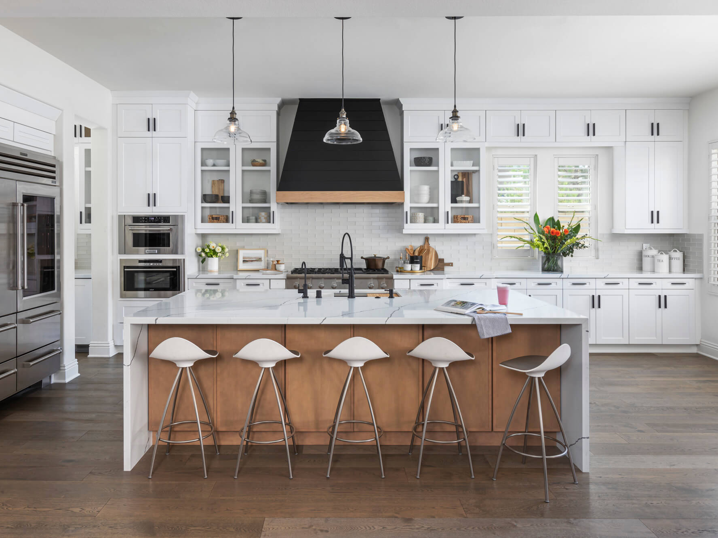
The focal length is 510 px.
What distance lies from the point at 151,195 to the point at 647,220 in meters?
5.77

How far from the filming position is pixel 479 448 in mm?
3319

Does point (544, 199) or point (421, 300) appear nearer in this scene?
point (421, 300)

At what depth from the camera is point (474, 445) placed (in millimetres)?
3350

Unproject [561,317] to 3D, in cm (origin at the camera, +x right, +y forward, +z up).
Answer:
(116, 298, -28)

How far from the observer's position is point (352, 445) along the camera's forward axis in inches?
131

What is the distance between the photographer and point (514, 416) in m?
3.27

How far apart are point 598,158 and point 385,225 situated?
2.76 meters

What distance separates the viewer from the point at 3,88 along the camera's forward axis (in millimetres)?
3817

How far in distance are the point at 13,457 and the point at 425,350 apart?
103 inches

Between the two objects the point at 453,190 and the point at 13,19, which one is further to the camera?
the point at 453,190

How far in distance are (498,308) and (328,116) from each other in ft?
11.6

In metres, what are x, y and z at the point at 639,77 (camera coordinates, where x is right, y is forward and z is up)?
(2.83, 5.23, 1.94)

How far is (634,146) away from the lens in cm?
609

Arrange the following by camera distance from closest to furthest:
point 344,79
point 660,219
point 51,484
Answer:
1. point 51,484
2. point 344,79
3. point 660,219

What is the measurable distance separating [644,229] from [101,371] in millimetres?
6259

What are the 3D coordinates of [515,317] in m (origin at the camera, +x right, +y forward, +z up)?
(0.91, 3.01, -0.28)

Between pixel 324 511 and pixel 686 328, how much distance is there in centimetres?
526

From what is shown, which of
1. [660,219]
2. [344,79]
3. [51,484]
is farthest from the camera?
[660,219]

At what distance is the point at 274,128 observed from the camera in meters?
5.89

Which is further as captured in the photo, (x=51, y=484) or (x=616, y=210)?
(x=616, y=210)

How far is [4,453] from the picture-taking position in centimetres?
313

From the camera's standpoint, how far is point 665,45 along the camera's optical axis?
4.39 metres
